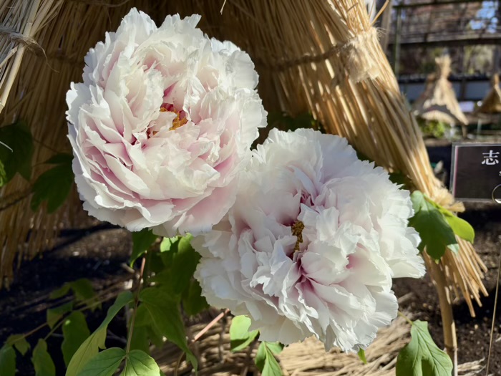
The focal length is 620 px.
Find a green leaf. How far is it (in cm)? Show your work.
Location: (166, 321)
Edge pixels: (147, 287), (196, 368)
Size in pixels = sqrt((196 - 147)^2 + (368 - 287)^2) = 95 px
Actual size ≈ 9.5 cm
Depth = focal length * actual size / size in pixels = 620 * 9.5 / 95 = 62.0 cm
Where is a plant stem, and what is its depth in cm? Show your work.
Location: (135, 304)
Edge pixels: (127, 353), (144, 253)
Size in pixels = sqrt((144 - 127)^2 + (353 - 253)^2) = 101 px
Actual size ≈ 10.2 cm
Depth = focal length * actual size / size in pixels = 620 * 10.2 / 101 = 62.6 cm
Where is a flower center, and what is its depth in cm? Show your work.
Location: (298, 233)
Edge pixels: (297, 251), (298, 220)
Size in pixels = sqrt((298 - 297)^2 + (251 - 220)^2) = 31 px
Actual size ≈ 2.6 cm
Depth = focal length * actual size / size in pixels = 620 * 2.6 / 31 = 52.0 cm
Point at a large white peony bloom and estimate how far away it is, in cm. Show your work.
Location: (311, 243)
Edge pixels: (262, 338), (358, 160)
Size in pixels = sqrt((358 - 262)^2 + (338 - 160)^2) = 202 px
Actual size ≈ 16.3 cm
Depth = focal length * actual size / size in pixels = 620 * 16.3 / 202 = 50.0 cm
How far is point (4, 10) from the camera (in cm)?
57.0
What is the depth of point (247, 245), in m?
0.498
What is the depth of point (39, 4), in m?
0.550
